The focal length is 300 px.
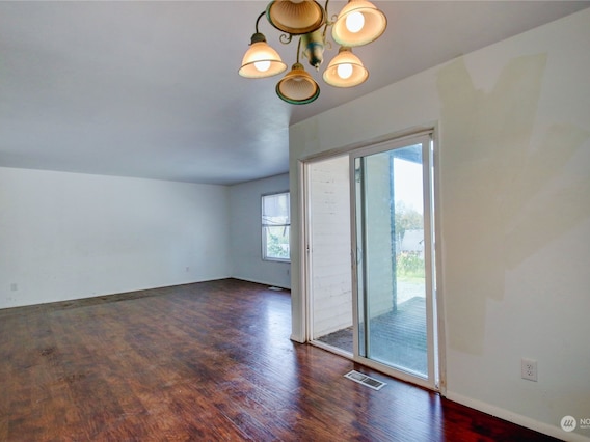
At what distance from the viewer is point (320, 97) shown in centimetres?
279

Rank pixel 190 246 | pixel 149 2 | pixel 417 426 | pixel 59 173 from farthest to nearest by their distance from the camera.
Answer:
pixel 190 246, pixel 59 173, pixel 417 426, pixel 149 2

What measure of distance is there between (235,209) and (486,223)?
6.86 metres

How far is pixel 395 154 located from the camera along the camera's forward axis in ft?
8.73

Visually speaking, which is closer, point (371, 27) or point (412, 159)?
point (371, 27)

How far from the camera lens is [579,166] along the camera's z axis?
170cm

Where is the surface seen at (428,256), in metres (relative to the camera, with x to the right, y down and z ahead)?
(1.07, 0.28, 2.37)

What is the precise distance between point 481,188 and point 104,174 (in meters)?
6.85

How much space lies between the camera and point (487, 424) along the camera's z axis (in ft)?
6.21

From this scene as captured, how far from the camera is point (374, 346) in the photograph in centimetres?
282

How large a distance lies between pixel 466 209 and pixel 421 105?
898 millimetres

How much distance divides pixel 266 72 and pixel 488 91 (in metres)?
1.59

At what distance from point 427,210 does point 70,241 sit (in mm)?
6689

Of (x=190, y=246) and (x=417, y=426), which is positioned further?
(x=190, y=246)

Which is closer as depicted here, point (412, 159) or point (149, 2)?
point (149, 2)

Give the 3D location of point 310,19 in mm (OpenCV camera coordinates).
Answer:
(58, -759, 1134)

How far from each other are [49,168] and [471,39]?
6811mm

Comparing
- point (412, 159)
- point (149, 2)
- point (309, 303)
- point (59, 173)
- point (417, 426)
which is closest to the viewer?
point (149, 2)

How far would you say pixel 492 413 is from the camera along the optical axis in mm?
1977

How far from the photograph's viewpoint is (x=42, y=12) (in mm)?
1708

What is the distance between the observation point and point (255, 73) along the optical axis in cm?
142

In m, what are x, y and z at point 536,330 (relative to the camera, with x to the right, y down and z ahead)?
(1.51, 0.68, 1.83)

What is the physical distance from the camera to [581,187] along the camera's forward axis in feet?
5.56
